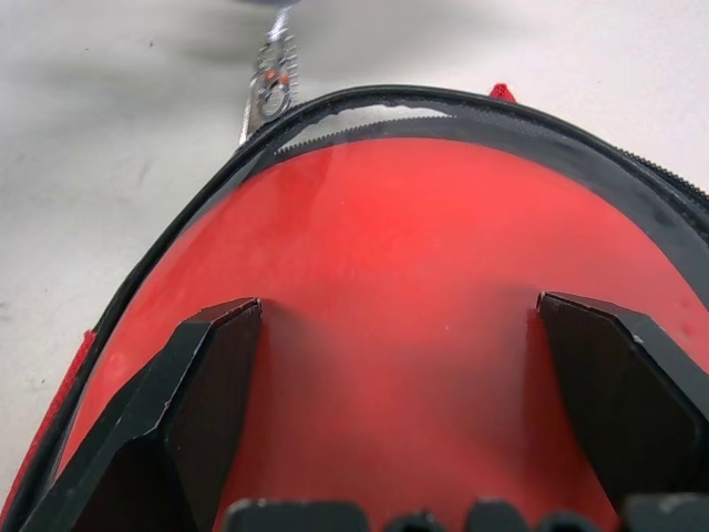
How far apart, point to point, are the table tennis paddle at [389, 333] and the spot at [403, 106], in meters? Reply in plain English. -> In the real scene, the table tennis paddle at [389, 333] and the spot at [403, 106] are separated by 0.073 meters, point to point.
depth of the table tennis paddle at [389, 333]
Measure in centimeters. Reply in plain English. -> The table tennis paddle at [389, 333] has a depth from the camera of 9.8 centimeters.
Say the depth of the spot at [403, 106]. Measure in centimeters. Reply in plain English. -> The spot at [403, 106] is at a depth of 13.4 centimeters.
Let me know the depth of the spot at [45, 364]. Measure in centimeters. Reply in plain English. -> Seen from the camera, the spot at [45, 364] lies at a depth of 12.0 centimeters.
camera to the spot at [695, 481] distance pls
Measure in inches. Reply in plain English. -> The spot at [695, 481] lies at roughly 2.3 inches from the camera.
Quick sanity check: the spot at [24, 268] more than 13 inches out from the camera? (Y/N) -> N
